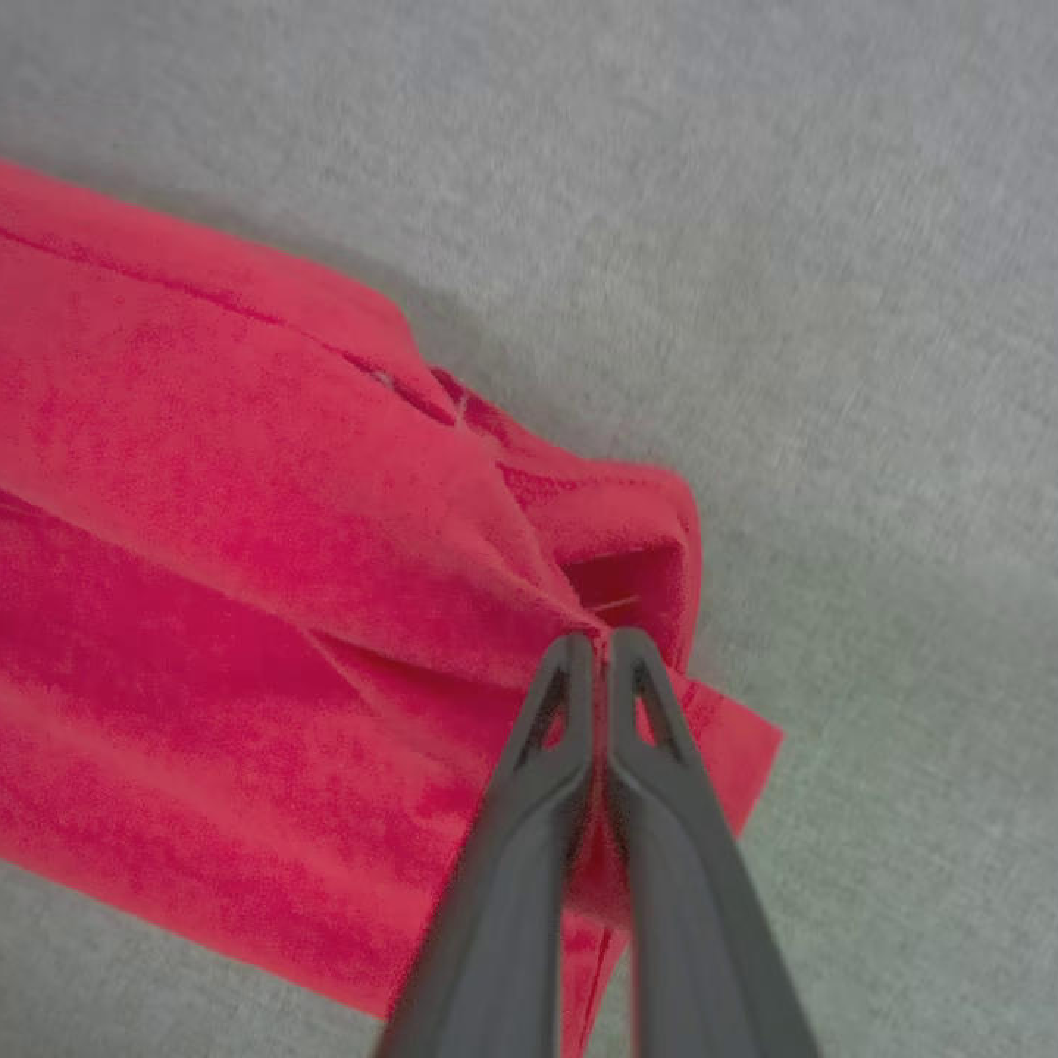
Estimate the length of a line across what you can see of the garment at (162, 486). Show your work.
Actual size ≈ 14.1 cm
Endpoints: (1, 855), (267, 248)
Size in the image = √((267 - 1)² + (855 - 248)²) = 663 px
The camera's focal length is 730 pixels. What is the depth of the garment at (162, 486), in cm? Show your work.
Depth = focal length · actual size / size in the image = 730 · 14.1 / 663 = 15.5 cm
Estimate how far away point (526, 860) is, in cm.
6.5
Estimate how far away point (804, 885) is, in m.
0.161
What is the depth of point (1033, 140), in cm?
18.3
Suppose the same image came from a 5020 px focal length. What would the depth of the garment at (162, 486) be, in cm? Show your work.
Depth = focal length · actual size / size in the image = 5020 · 14.1 / 663 = 106.8 cm
